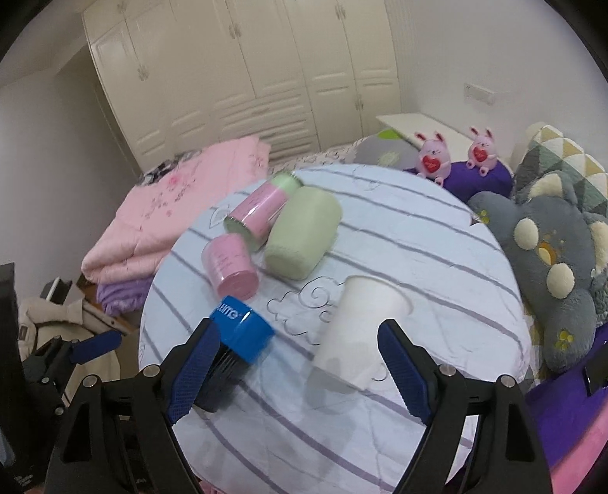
For the point at column 470, row 163 versus the point at column 239, row 108, the deeper object is the point at column 239, row 108.
Of the point at column 241, row 217 and the point at column 270, row 314, the camera is closer to the point at column 270, row 314.
The segment joining the point at column 470, row 163 and the point at column 206, row 355 has a length of 89.8 cm.
distance from the point at column 239, row 108 to the point at column 270, row 314 is roughly 184.8 cm
From the viewpoint of this photo, the point at column 381, row 217 is 34.8 cm away.
